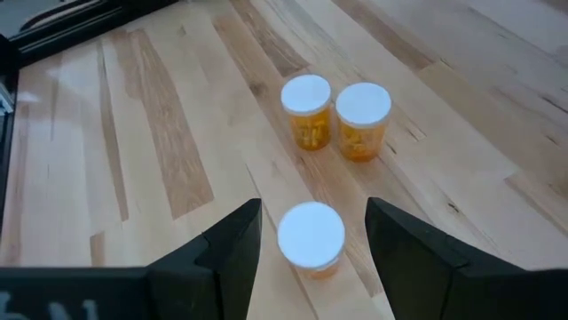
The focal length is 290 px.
Give the vertical distance between the gripper's pointing direction and the white cap located at column 311, row 227 in the hand-mounted camera view. (in meters) Use a full sentence.
Looking through the wrist camera, the vertical separation between the gripper's forward line and the white cap located at column 311, row 227 is 0.054 m down.
If the gripper moves 0.032 m in the direction it points, is it still short of the white cap located at column 311, row 227, or not? True or false?
true
